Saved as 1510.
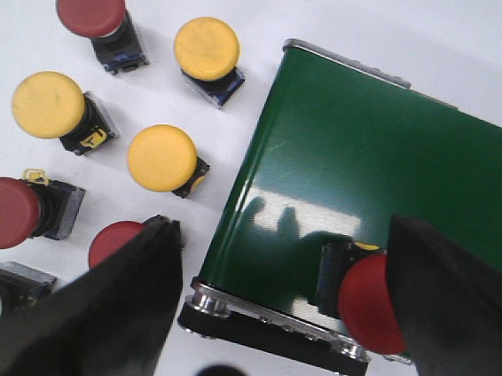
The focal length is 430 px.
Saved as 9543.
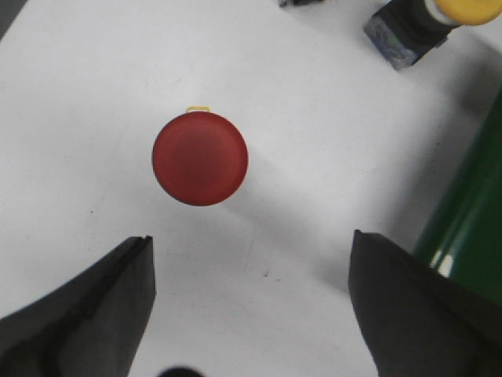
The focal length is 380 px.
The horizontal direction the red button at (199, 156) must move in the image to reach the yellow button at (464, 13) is right.
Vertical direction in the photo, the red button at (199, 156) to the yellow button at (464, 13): up.
